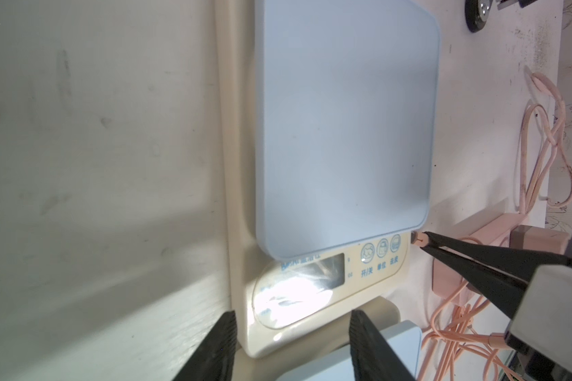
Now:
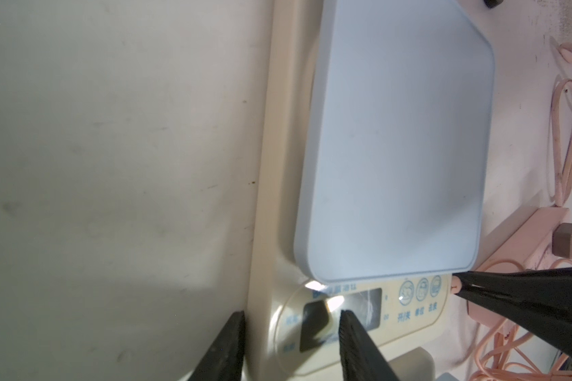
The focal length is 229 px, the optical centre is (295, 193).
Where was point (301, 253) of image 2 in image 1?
moved
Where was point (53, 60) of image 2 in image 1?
[155, 24]
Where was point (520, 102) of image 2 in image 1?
[493, 116]
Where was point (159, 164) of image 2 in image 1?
[211, 110]
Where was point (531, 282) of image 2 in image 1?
[479, 250]
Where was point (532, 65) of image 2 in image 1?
[506, 87]
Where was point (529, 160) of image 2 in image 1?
[498, 169]
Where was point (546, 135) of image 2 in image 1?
[515, 150]
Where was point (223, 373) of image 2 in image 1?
on the gripper
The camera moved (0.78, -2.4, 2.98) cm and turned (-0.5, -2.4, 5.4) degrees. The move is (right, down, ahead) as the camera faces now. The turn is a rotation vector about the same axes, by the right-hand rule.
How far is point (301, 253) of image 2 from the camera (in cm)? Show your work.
Match in image 1: it moved, so can't triangulate
Depth ≈ 7.6 cm
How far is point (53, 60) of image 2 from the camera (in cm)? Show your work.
Match in image 1: (155, 24)
Lens distortion: small, but non-square pixels can throw off triangulation
Depth ≈ 6.0 cm
